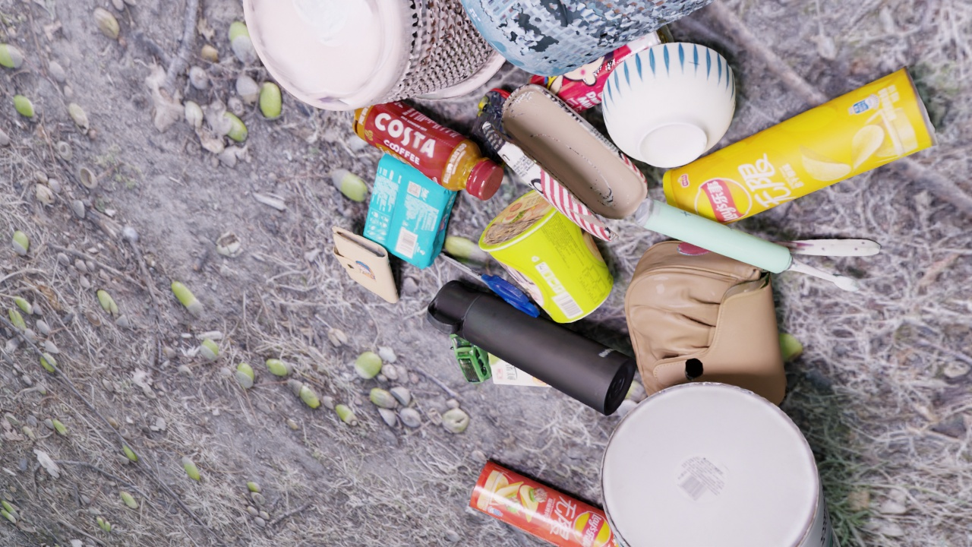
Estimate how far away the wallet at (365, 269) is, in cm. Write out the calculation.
Opposite edges: (333, 227), (397, 302)
True size parallel to the image plane ≈ 12.3 cm
Size in the image = √((397 − 333)² + (302 − 227)²) = 99 px
Focal length ≈ 700 px
Distance = focal length × true size / size in the image = 700 × 12.3 / 99 = 87.0 cm
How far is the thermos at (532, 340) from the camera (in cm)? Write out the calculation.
Opposite edges: (436, 295), (628, 391)
True size parallel to the image plane ≈ 24.2 cm
Size in the image = √((628 − 436)² + (391 − 295)²) = 215 px
Distance = focal length × true size / size in the image = 700 × 24.2 / 215 = 78.8 cm
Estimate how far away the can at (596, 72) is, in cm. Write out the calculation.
Opposite edges: (530, 83), (669, 30)
True size parallel to the image plane ≈ 13.8 cm
Size in the image = √((669 − 530)² + (83 − 30)²) = 149 px
Distance = focal length × true size / size in the image = 700 × 13.8 / 149 = 64.8 cm
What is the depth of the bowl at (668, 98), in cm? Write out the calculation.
Opposite edges: (602, 105), (735, 105)
True size parallel to the image plane ≈ 11.8 cm
Size in the image = 735 − 602 = 133 px
Distance = focal length × true size / size in the image = 700 × 11.8 / 133 = 62.1 cm
